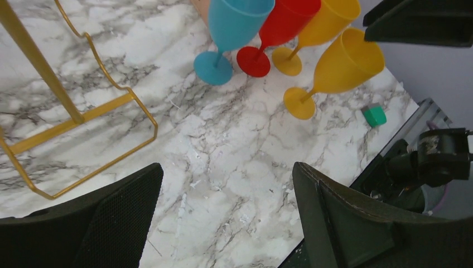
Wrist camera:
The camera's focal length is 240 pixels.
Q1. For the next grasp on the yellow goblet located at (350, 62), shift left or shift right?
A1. right

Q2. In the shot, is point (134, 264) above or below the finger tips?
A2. below

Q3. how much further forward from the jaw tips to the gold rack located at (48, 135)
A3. about 4.0 in

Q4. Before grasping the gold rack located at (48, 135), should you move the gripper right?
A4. no

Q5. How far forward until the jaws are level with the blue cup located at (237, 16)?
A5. about 8.8 in

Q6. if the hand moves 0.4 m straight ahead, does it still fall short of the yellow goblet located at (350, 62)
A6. no

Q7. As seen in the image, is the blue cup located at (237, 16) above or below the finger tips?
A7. above

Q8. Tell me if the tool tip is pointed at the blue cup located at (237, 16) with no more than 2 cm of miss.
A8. yes

